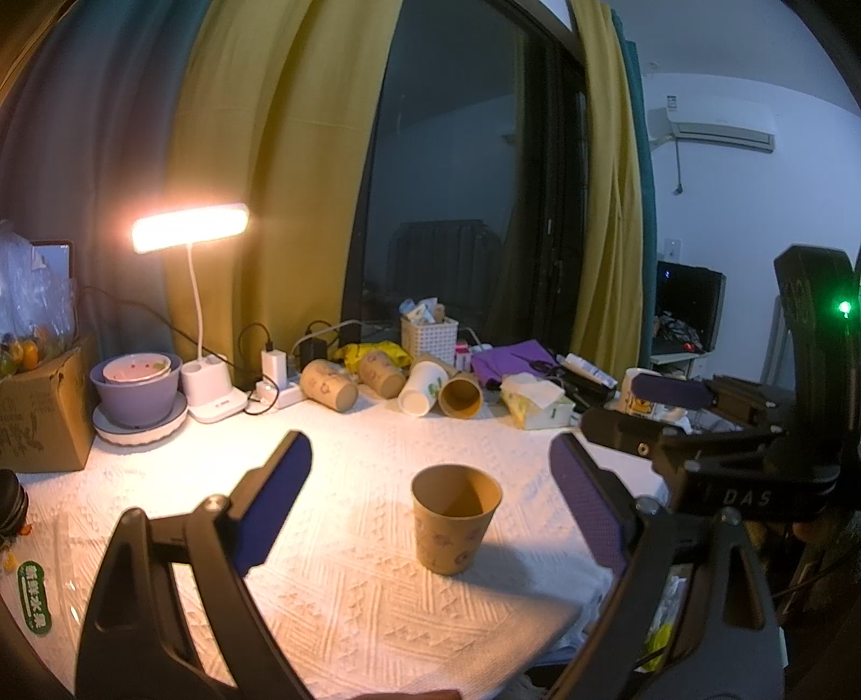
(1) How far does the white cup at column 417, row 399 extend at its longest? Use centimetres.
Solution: 10.0 cm, roughly.
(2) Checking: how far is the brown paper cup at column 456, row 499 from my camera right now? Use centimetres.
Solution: The camera is 27.9 cm from the brown paper cup at column 456, row 499.
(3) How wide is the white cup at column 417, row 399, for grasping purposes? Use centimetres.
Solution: Somewhere near 5.3 cm.
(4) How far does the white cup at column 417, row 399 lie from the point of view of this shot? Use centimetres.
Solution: Close to 52.2 cm.
